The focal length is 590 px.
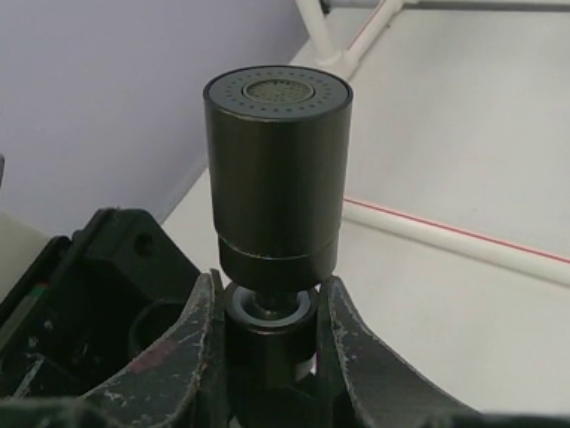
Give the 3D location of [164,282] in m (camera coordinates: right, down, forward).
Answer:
(-0.037, 0.021, 0.180)

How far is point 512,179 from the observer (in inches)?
23.06

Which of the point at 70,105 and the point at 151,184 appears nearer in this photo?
the point at 70,105

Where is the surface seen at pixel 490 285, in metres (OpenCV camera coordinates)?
(0.184, 0.064, 0.521)

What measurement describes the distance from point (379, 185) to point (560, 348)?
0.260m

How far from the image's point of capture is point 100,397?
0.248 feet

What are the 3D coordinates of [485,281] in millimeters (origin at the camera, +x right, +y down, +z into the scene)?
(182, 61, 526)

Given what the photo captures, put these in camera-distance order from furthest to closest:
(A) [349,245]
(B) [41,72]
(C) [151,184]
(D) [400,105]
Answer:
(C) [151,184], (D) [400,105], (B) [41,72], (A) [349,245]

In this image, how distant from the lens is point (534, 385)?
1.488ft

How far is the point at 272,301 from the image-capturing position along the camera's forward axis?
0.400 ft

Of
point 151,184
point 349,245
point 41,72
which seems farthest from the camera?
point 151,184

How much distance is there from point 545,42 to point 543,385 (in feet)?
1.417

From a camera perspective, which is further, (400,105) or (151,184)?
(151,184)

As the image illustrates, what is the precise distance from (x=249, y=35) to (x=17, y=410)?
907mm

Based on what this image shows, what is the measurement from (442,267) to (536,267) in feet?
0.281

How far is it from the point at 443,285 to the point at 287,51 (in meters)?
0.563

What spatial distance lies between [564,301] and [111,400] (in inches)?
19.17

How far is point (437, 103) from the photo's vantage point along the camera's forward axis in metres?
0.698

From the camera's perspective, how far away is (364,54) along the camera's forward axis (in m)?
0.813

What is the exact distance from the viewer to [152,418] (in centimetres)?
6.7

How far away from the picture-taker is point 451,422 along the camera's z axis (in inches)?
1.34

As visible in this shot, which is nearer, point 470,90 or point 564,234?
point 564,234

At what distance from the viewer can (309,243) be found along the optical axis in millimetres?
115
